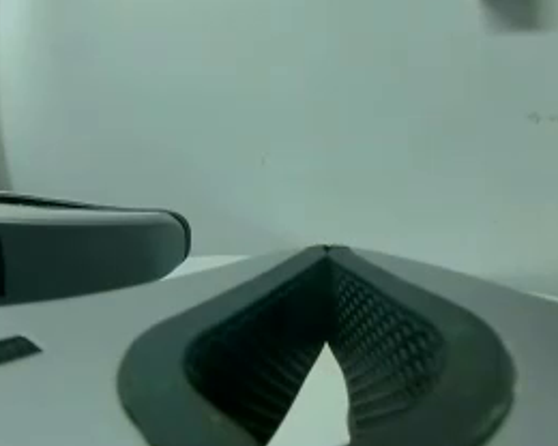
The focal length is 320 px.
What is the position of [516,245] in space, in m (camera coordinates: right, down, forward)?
(0.427, 0.072, 0.532)

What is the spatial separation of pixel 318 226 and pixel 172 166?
0.481 meters

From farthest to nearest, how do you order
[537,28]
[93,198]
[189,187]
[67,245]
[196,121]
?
[93,198] > [189,187] > [196,121] > [537,28] > [67,245]

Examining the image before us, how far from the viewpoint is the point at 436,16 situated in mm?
430

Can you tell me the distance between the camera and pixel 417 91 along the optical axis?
0.509 meters

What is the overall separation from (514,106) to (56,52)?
5.589 ft

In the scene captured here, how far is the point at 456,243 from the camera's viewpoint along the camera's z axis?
0.594m

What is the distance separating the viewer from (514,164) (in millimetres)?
474

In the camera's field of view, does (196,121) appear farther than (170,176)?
No

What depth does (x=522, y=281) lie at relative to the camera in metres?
0.552

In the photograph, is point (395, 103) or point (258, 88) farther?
point (258, 88)

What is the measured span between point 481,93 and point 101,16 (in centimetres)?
121.1

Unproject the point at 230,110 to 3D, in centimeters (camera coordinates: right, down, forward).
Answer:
(-12.3, -26.3, 75.9)

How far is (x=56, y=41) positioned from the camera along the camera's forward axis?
3.923 feet

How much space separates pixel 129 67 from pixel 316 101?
2.216 feet

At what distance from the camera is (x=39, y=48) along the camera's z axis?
1.332 meters

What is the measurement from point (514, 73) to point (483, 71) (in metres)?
0.052

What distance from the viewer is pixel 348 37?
0.532 m

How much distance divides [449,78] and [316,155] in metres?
0.316

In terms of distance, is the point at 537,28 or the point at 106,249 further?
the point at 537,28

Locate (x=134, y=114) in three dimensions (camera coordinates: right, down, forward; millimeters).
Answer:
(-475, -317, 988)

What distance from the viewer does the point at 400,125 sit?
55.5 centimetres

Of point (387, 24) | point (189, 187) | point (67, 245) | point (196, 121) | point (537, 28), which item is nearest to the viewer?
point (67, 245)
